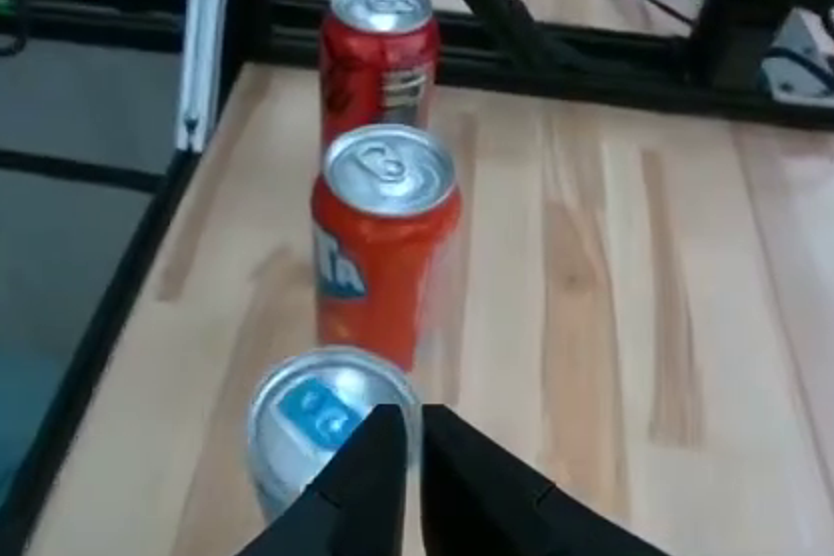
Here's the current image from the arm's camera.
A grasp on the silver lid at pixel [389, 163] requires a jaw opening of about 5 cm.
